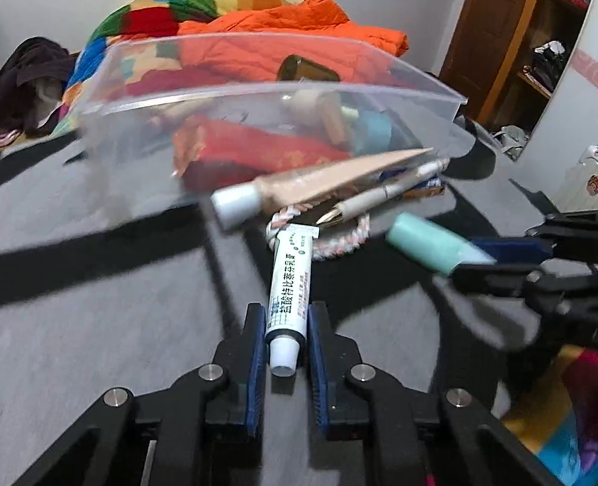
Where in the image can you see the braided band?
(339,239)

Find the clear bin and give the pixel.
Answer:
[237,109]

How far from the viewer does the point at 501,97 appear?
45.93 inches

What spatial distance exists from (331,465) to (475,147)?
0.344 metres

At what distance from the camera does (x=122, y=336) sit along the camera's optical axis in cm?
12.0

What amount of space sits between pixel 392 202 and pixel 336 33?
1.827 feet

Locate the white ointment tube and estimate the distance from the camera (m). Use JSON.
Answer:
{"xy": [288, 292], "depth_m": 0.124}

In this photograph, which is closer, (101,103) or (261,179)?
(101,103)

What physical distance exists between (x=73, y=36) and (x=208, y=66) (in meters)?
1.617

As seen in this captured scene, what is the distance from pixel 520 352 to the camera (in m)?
0.136

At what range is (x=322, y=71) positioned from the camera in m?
0.268

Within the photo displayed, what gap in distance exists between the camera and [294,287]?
0.127 meters

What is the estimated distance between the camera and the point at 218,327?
132 millimetres

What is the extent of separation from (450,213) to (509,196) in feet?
0.347

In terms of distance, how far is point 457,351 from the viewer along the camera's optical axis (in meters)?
0.136

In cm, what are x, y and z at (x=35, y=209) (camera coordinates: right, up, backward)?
(-17.5, 2.1, -15.3)

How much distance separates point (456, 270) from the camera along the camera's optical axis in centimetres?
15.5

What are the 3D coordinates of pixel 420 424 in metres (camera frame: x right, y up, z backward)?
(0.030, -0.045, -0.064)

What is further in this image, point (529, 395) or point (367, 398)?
point (529, 395)

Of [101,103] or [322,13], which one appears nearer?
[101,103]
